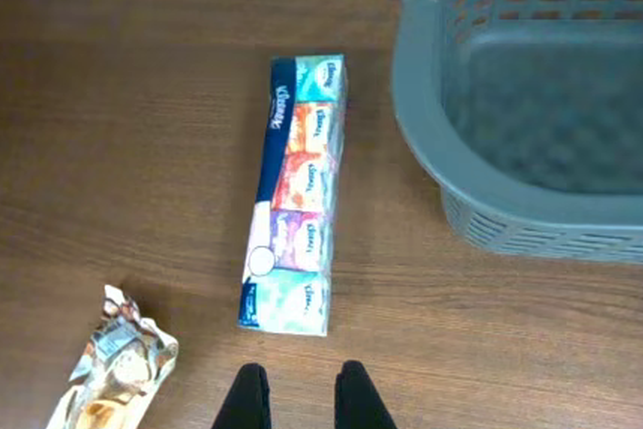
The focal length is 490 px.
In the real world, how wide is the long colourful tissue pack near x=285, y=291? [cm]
7.3 cm

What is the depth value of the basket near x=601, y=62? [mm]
466 mm

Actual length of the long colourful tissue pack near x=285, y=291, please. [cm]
26.3 cm

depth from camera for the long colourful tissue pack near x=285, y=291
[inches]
16.6 in

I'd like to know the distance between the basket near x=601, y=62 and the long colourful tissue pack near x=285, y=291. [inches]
14.6 in

